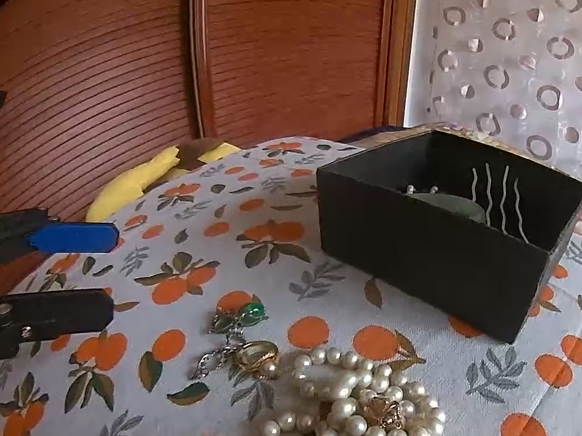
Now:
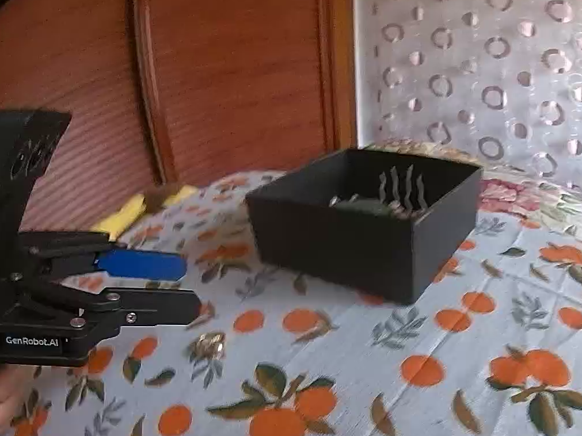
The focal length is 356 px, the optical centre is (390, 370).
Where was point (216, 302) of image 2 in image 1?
[265, 296]
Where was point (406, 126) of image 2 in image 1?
[456, 111]
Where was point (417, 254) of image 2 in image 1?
[537, 291]
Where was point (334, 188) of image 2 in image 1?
[412, 176]
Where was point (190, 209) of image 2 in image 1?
[232, 169]
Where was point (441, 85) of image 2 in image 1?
[497, 77]
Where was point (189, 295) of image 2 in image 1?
moved
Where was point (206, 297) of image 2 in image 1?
[251, 287]
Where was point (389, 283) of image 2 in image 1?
[491, 315]
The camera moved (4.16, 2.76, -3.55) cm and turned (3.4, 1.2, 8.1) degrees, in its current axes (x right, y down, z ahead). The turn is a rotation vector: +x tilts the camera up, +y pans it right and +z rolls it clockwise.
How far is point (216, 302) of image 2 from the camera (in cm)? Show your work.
Same point in image 1: (265, 296)
Lens distortion: too large to triangulate
Depth ≈ 21.8 cm
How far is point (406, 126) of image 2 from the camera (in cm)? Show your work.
Same point in image 1: (456, 111)
Lens distortion: too large to triangulate
Depth ≈ 183.9 cm
